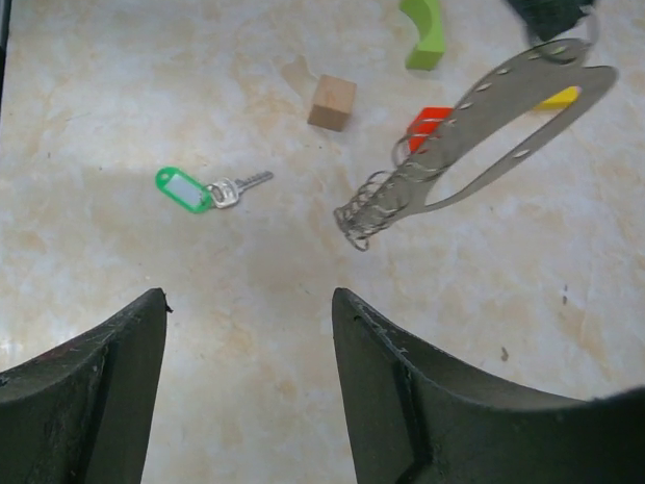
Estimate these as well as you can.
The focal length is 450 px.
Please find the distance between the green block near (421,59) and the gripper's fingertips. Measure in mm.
342 millimetres
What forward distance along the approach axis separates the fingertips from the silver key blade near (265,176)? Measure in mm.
191 millimetres
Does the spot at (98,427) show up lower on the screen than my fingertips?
yes
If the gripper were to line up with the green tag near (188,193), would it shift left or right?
left
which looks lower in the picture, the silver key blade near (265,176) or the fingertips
the fingertips
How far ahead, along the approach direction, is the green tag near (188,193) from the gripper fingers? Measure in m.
0.171 metres
